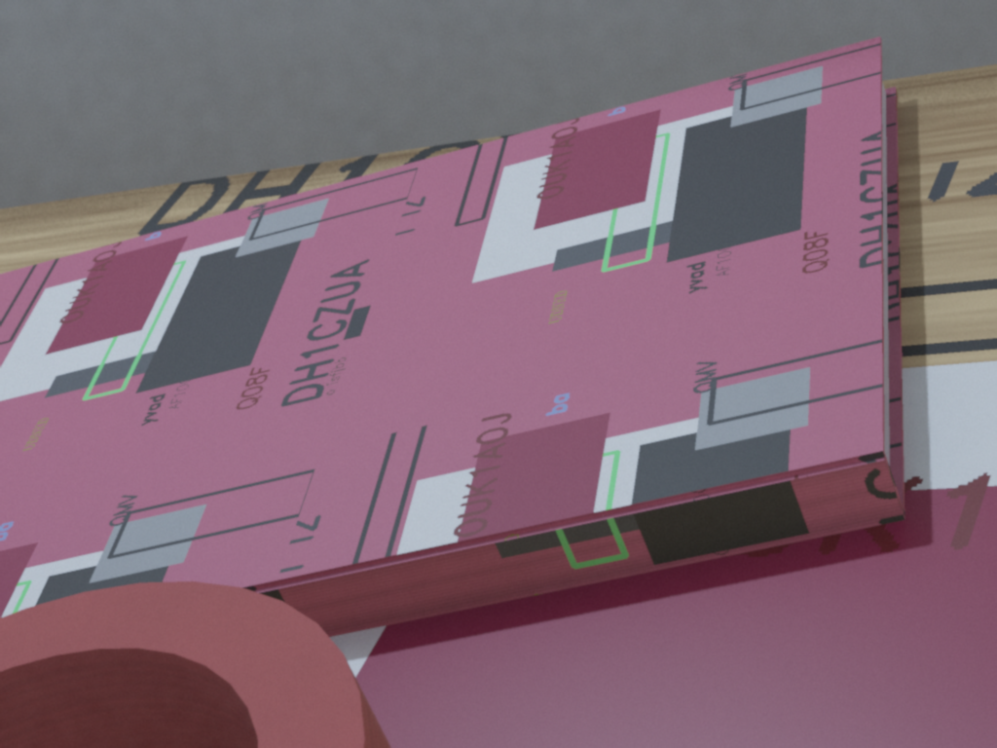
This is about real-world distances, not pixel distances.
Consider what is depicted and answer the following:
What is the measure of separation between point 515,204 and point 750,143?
0.157 feet

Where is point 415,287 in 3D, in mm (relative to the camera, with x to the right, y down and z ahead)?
(-16, -16, 432)

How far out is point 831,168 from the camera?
0.412 metres

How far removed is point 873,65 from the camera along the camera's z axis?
44.1 cm

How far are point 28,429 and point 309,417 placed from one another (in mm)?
68

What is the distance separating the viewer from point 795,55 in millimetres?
727

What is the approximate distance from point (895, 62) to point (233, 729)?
47.3cm

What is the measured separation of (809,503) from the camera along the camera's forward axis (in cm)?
34.1

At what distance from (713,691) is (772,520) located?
3.2 cm

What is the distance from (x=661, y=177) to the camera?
1.423ft

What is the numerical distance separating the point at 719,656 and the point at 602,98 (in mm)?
455

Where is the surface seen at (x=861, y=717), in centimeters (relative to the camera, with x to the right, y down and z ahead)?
(4.9, 4.6, 30.8)

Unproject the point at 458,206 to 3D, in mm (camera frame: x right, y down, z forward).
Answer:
(-8, -33, 455)

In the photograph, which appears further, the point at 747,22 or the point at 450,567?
the point at 747,22

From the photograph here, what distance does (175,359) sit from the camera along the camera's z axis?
44.4 cm

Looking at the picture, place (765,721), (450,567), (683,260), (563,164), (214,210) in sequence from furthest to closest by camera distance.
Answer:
(214,210) → (563,164) → (683,260) → (450,567) → (765,721)

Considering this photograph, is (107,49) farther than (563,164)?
Yes

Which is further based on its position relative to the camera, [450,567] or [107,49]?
[107,49]

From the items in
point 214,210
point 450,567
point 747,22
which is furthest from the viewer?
point 747,22

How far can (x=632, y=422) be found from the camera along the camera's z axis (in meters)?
0.366

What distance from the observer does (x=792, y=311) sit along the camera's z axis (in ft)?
1.235

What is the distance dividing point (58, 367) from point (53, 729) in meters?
0.162

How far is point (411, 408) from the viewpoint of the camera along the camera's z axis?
39.5 centimetres
